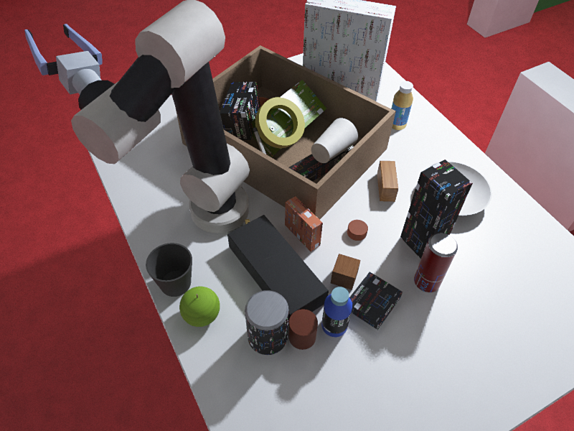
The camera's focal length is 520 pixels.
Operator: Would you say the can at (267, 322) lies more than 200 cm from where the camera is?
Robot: Nope
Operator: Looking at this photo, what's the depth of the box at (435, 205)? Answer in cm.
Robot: 94.2
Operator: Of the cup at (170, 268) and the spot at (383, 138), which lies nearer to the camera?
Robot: cup at (170, 268)
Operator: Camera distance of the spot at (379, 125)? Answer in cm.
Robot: 113.5
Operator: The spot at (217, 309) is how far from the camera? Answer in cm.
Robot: 93.8
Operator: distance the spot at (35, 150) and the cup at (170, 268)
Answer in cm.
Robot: 170.7
